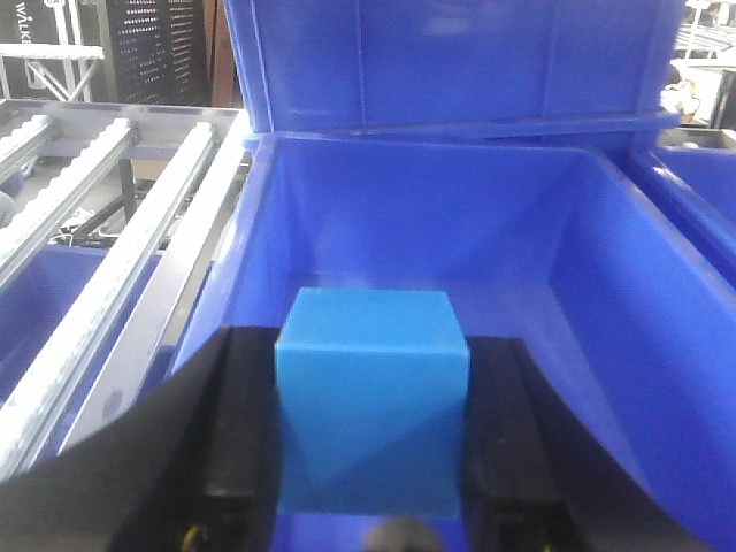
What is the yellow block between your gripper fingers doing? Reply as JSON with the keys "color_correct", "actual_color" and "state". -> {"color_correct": false, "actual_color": "light blue", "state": "held between the gripper fingers"}
What's the depth to the spot at pixel (342,332)? (in cm) No need to be exact. Say it as you would aloud. -> ten centimetres
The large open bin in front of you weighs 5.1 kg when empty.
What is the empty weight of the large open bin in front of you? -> 5.1 kg
Could you check which is nearer to the camera, the spot at pixel (173,506) or the spot at pixel (324,427)? -> the spot at pixel (173,506)
What's the range from the camera to the blue block at (372,401)? (in cm) No need to be exact. Say it as you would aloud. -> ten centimetres
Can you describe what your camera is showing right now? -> A light blue block is held between dark gripper fingers above an open dark blue bin, with metal rails to the left and cluttered equipment in the background.
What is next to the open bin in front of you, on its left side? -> Silver metal rails are next to the bin on its left.
